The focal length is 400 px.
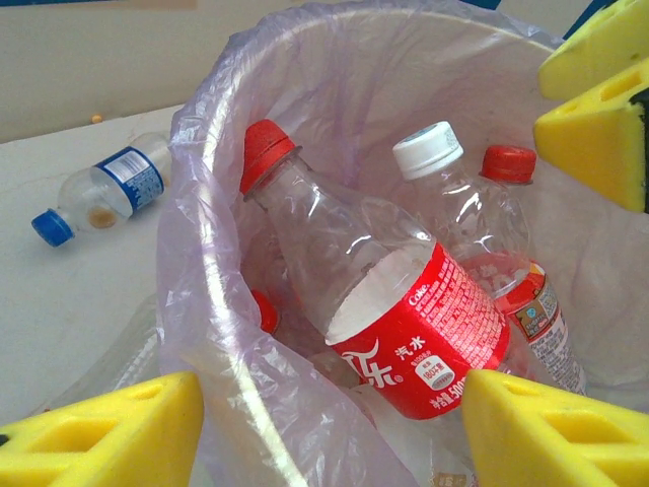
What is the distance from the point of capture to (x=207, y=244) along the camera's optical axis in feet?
0.320

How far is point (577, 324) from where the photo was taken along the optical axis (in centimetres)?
26.0

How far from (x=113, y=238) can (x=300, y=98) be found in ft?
1.018

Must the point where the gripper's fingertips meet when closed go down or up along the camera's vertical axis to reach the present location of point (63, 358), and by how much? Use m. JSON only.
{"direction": "down", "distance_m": 0.062}

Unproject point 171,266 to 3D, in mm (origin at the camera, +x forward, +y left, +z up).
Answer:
(104, 40, -6)

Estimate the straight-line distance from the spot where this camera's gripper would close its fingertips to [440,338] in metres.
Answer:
0.057

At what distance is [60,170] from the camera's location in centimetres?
42.6

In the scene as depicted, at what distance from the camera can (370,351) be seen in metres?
0.144

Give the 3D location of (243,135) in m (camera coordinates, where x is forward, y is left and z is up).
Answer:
(0.142, 0.029, 0.038)

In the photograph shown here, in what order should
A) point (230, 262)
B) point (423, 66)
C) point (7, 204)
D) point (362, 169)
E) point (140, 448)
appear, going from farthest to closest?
1. point (7, 204)
2. point (362, 169)
3. point (423, 66)
4. point (230, 262)
5. point (140, 448)

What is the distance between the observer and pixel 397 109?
0.225 meters

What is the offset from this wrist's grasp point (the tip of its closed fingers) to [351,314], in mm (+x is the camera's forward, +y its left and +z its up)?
(51, -8, 9)

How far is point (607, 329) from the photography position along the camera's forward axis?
245 mm

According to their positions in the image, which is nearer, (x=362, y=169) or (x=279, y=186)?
(x=279, y=186)

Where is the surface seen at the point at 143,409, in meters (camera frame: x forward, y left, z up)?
(0.072, 0.033, -0.030)

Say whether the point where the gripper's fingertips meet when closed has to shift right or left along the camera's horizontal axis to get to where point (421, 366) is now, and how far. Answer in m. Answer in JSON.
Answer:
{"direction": "right", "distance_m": 0.032}

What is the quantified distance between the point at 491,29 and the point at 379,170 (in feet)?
0.312

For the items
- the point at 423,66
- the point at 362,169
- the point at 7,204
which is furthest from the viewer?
the point at 7,204

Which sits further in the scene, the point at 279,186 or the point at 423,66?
the point at 423,66

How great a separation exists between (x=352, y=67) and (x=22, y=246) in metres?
0.361

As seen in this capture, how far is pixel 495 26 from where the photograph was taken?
0.668ft

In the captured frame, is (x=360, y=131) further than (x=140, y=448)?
Yes

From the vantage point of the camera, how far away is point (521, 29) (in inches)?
8.32

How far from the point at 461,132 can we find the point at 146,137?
320 millimetres

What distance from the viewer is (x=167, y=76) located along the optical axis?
1.678 ft

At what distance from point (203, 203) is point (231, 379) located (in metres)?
0.044

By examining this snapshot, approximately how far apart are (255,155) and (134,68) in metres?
0.423
